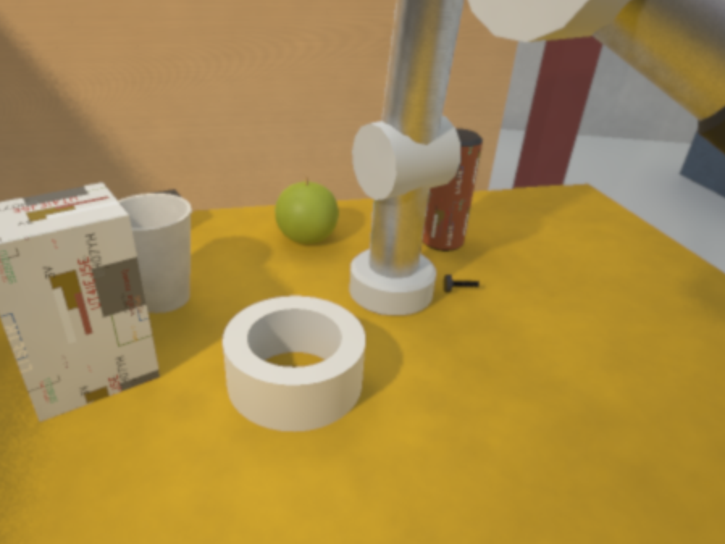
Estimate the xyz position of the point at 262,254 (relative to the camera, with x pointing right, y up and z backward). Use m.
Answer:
(-0.118, 0.020, -0.642)

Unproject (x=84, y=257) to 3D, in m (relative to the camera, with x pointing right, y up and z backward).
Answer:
(-0.191, 0.010, -0.370)

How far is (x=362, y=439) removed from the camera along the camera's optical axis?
415mm

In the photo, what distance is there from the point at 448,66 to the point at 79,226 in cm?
30.1

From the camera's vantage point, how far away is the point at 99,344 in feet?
1.334

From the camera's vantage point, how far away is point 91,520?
1.115 ft

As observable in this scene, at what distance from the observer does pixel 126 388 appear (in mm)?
439

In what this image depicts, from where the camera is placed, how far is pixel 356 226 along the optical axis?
0.715 m

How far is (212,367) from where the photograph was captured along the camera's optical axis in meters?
0.471

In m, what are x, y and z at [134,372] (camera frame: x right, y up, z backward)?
(-0.186, -0.081, -0.437)

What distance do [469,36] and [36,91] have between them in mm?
739

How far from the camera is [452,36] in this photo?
439 millimetres

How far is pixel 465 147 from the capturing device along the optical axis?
0.603 m

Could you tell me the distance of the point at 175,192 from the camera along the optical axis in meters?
0.675
